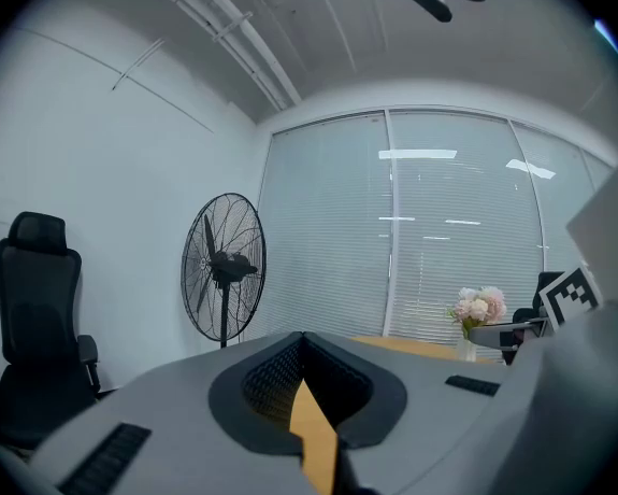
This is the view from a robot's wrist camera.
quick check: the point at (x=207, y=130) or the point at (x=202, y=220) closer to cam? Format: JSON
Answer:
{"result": "point at (x=202, y=220)"}
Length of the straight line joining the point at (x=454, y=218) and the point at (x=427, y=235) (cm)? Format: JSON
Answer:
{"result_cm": 21.7}
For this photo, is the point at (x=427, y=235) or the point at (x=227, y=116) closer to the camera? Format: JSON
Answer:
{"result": "point at (x=427, y=235)"}
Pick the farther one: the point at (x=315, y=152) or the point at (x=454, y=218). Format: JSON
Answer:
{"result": "point at (x=315, y=152)"}
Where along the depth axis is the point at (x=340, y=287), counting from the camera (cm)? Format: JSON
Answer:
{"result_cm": 104.8}
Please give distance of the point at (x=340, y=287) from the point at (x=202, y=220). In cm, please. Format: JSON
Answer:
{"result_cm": 100.4}
